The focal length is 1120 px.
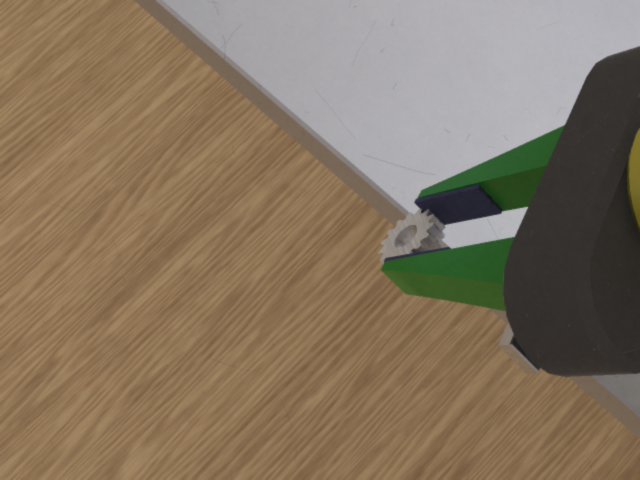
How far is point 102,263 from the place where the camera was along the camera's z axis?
1.341 metres

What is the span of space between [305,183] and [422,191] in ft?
2.989

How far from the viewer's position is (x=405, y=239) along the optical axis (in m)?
0.468

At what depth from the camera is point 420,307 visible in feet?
4.324

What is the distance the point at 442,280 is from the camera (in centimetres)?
41.7

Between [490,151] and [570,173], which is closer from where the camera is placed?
[570,173]

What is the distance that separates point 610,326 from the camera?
13.26 inches

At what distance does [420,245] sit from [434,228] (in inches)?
0.40

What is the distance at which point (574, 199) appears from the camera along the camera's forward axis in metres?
0.353

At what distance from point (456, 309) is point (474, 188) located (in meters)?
0.889

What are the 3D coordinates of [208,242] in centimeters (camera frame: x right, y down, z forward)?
(-13.4, 0.3, 134.9)

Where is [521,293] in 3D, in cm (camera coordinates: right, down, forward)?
(6.3, 1.7, 35.0)

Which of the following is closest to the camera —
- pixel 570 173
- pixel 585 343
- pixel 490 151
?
pixel 585 343

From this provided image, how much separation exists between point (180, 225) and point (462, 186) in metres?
0.939

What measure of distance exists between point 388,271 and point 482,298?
5.0cm

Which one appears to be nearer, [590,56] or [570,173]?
[570,173]

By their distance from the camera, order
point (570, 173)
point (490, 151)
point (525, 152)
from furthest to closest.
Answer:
1. point (490, 151)
2. point (525, 152)
3. point (570, 173)

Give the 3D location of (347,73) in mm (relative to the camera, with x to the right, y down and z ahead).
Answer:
(15, -88, 594)

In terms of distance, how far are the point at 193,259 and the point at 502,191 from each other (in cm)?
93.3

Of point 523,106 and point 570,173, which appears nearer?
point 570,173

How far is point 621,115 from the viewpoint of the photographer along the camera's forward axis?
36.6 centimetres

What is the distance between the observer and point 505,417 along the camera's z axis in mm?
1272

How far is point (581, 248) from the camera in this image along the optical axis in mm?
337
